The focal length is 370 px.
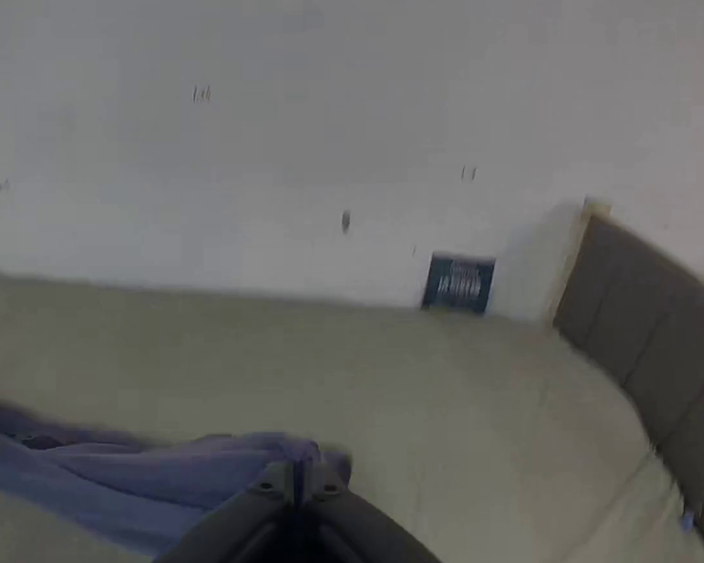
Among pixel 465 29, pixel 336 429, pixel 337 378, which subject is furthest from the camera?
pixel 465 29

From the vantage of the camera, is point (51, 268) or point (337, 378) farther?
point (51, 268)

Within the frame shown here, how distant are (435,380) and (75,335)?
0.708 metres

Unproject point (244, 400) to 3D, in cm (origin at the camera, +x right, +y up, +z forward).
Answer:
(-16.3, -18.2, 52.4)

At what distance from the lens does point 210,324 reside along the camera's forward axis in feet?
2.299

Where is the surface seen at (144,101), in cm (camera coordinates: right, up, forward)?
(-45.5, 42.2, 68.1)

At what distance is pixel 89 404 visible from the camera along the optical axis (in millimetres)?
442

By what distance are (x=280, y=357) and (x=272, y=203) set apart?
368mm

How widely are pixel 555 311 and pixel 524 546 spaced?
0.690m

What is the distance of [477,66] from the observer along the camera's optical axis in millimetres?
710

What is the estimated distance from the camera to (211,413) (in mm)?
486

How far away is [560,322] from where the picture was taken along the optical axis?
850 millimetres

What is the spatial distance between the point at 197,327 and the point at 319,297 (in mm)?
331

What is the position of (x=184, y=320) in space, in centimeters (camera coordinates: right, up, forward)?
(-34.4, -7.9, 69.7)

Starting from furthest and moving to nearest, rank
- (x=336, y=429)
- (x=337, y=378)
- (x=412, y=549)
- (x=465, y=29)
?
(x=465, y=29)
(x=337, y=378)
(x=336, y=429)
(x=412, y=549)

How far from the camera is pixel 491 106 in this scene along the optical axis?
0.750 meters

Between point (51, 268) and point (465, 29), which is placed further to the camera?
point (51, 268)

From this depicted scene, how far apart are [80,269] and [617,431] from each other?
129.1cm

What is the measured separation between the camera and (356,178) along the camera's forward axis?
2.645 ft

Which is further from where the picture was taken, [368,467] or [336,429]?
[336,429]

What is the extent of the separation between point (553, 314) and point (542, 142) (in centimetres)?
44.1

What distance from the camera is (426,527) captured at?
36.6cm

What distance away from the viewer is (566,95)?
29.01 inches
